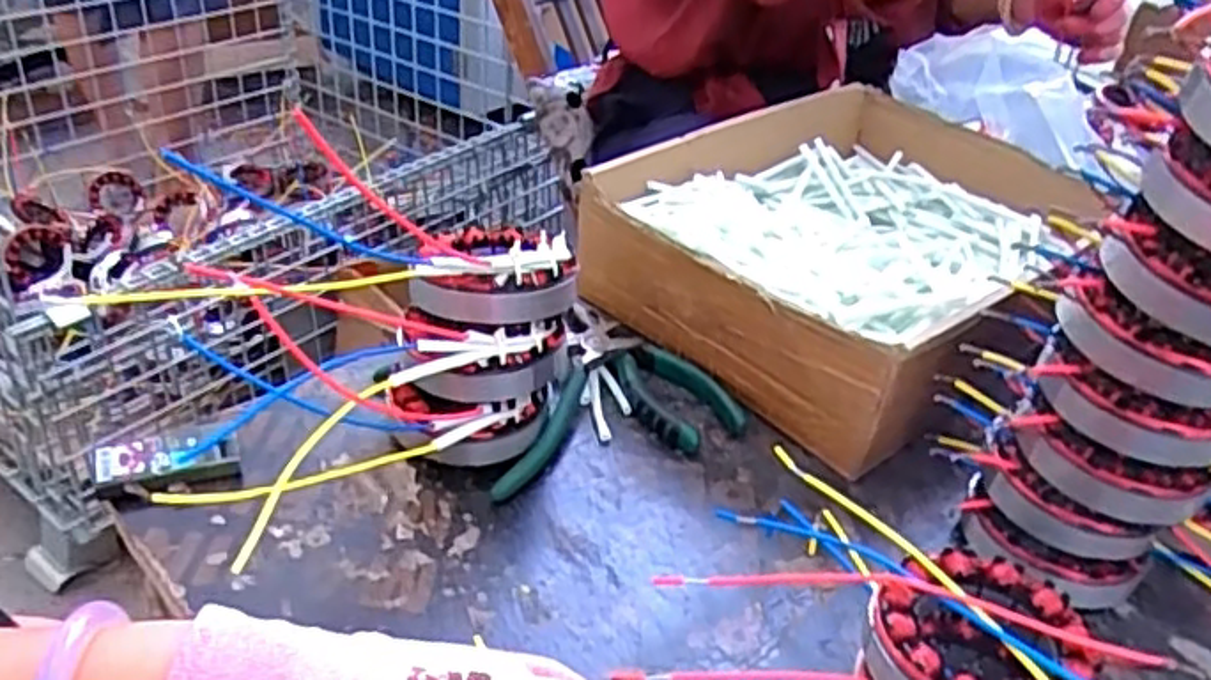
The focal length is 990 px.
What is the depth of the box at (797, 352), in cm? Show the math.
Edges: (587, 172), (929, 410)
True span ~ 28.9 cm
Apparent span = sqrt((929 - 587)**2 + (410 - 172)**2) = 417 px
Distance = focal length * true span / apparent span = 990 * 28.9 / 417 = 68.6 cm
